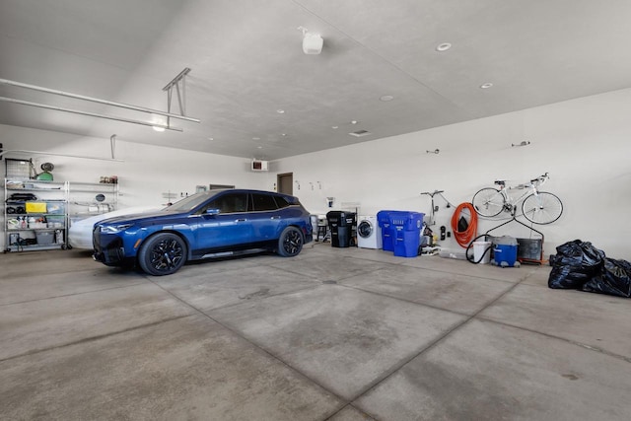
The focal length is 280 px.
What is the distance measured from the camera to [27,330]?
2.20 meters

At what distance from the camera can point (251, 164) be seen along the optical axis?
1034 cm

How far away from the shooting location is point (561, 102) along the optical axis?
4.94m

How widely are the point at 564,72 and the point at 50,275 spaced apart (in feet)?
25.7

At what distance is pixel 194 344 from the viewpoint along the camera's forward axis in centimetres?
198

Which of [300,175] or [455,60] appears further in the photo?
[300,175]

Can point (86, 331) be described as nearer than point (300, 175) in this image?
Yes

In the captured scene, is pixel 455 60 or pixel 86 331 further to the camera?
pixel 455 60

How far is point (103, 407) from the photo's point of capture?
135 centimetres

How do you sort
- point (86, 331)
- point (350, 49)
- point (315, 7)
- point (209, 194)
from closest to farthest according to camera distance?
point (86, 331), point (315, 7), point (350, 49), point (209, 194)

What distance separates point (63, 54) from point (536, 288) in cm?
653

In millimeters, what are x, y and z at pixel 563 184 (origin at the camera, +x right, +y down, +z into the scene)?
(4434, -458, 4938)

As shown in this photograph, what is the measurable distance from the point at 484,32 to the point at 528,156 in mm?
3373

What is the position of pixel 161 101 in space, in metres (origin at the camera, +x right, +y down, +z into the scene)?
(-2.66, -1.89, 4.76)

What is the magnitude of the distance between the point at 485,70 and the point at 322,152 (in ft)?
18.8

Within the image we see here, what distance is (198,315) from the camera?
252cm

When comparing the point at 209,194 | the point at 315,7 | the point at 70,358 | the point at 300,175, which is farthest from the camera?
the point at 300,175

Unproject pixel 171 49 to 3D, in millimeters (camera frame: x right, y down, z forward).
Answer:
(-1708, -1901, 3266)

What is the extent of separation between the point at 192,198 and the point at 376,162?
192 inches

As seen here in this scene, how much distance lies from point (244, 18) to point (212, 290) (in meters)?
2.96

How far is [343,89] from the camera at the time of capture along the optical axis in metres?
4.42

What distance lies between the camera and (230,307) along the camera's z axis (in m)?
2.75

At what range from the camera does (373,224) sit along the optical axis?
6.75 meters
